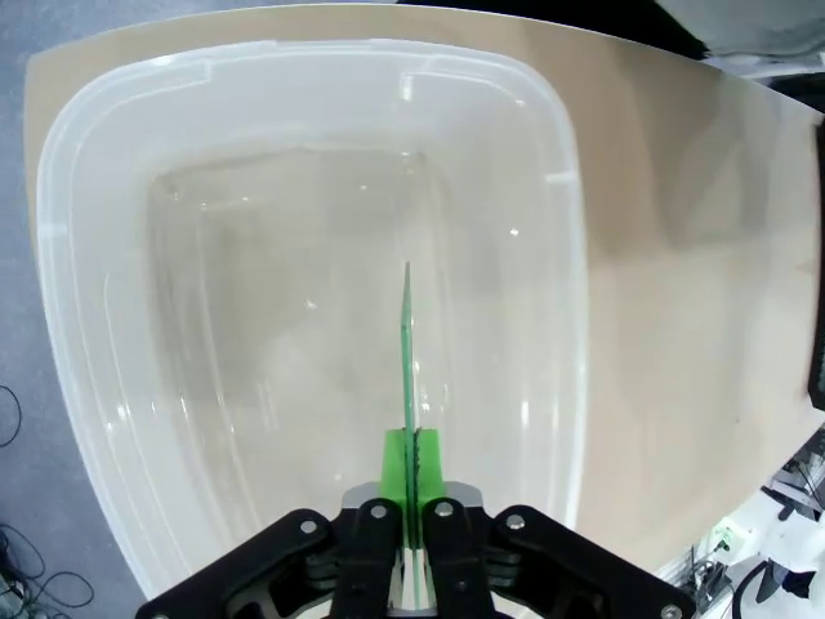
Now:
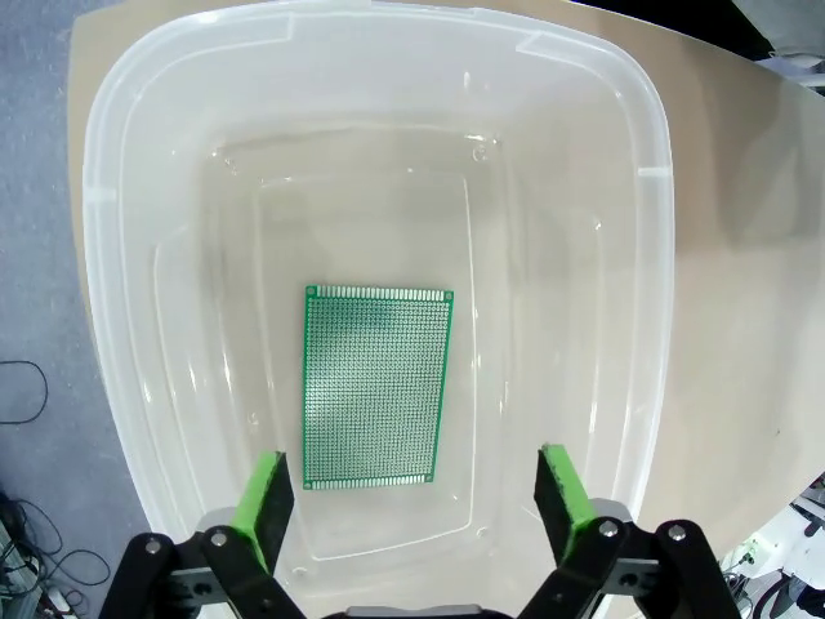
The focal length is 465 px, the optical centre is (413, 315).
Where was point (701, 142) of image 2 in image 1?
[636, 143]
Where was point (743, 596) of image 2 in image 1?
[725, 583]
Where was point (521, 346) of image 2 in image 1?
[457, 350]
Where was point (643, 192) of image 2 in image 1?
[553, 198]
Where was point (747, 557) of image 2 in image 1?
[721, 545]
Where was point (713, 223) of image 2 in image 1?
[651, 221]
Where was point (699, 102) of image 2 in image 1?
[632, 104]
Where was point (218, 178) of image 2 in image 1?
[162, 206]
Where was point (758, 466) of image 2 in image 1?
[719, 455]
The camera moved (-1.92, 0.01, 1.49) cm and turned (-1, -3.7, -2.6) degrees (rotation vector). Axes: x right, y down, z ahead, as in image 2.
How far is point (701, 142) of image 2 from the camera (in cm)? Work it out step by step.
Same point in image 1: (636, 143)
Lens distortion: too large to triangulate
Depth by eye: about 29.6 cm
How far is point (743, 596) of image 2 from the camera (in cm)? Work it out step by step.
Same point in image 1: (725, 583)
Lens distortion: too large to triangulate
Depth by eye: about 83.5 cm
